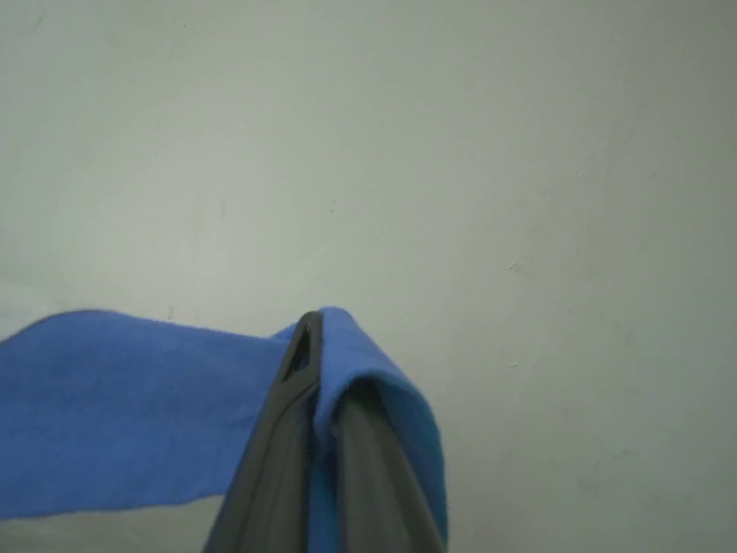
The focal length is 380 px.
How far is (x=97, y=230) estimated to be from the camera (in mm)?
216

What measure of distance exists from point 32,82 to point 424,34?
0.22m

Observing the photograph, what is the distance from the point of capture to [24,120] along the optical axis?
199 millimetres

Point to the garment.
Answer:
(106,415)

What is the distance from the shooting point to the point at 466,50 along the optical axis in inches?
7.20

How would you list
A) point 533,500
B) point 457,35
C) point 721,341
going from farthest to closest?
point 533,500
point 721,341
point 457,35

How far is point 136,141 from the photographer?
0.656 feet

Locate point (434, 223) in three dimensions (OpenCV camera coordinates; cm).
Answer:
(3.4, -2.8, 20.5)

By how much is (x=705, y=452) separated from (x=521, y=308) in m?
0.14

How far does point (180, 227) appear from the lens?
0.697 ft

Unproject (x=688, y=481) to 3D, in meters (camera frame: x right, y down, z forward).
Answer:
(0.190, 0.122, 0.239)

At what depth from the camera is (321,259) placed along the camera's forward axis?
0.701ft

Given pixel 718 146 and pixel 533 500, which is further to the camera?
pixel 533 500

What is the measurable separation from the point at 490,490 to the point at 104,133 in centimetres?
32.0

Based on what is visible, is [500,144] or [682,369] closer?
[500,144]

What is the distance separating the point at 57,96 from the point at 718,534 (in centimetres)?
48.1

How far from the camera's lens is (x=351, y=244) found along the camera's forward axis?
0.690ft

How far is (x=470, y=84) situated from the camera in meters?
0.19
